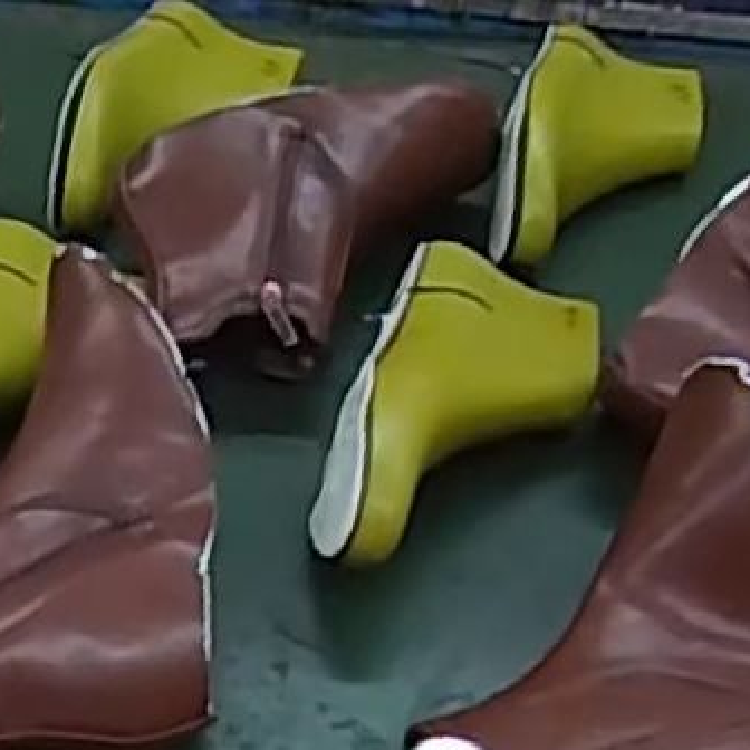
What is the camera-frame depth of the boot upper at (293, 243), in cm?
79.6
